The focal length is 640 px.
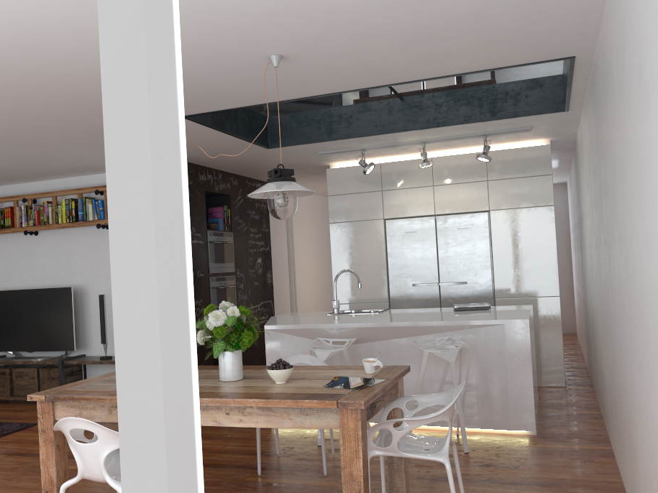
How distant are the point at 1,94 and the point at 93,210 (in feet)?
10.2

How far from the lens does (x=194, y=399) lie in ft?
3.53

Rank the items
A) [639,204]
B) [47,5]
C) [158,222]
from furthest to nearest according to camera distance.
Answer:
[47,5], [639,204], [158,222]

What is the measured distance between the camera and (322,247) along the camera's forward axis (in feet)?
34.2

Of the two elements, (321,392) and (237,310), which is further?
(237,310)

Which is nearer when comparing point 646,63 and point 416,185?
point 646,63

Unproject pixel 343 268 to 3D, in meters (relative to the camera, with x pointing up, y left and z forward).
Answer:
(-0.25, -0.16, 7.15)

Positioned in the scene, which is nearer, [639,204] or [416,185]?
[639,204]

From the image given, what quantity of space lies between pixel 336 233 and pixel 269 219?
158 cm

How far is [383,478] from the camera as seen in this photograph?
3546 millimetres

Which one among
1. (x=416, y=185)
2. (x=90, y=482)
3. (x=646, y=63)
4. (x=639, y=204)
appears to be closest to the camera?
(x=646, y=63)

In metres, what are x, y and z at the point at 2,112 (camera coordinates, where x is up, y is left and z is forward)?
(0.91, 2.22, 4.33)

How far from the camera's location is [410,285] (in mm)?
6907

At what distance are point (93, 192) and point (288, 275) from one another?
3.16 meters

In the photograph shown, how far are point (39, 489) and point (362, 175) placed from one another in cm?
443

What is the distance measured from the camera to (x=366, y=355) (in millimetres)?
5162

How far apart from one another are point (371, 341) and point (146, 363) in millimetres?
4230

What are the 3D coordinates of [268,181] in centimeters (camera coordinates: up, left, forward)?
(35, 33, 344)

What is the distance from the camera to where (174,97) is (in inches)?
42.5

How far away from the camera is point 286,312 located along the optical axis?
9.07 metres

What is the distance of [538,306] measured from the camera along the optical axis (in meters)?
6.46

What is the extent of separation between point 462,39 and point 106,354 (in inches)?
210

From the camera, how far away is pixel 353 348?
521 cm
